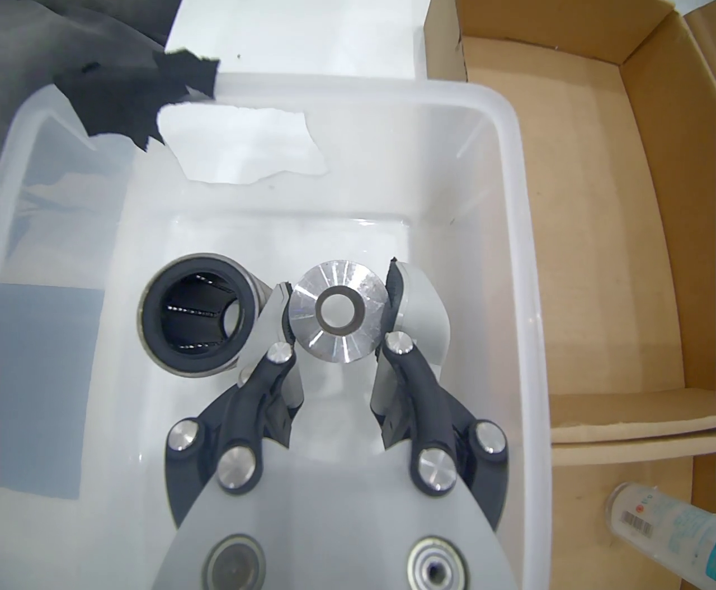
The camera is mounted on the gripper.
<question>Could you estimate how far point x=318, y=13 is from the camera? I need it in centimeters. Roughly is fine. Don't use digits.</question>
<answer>twenty-three centimetres</answer>
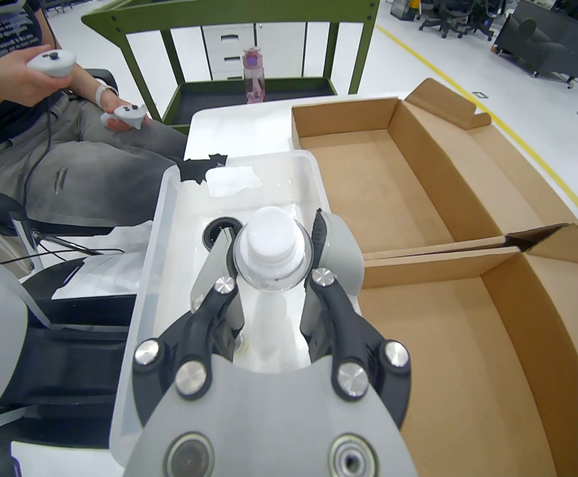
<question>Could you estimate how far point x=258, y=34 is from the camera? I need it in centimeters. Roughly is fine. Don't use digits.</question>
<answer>one hundred fifty centimetres</answer>
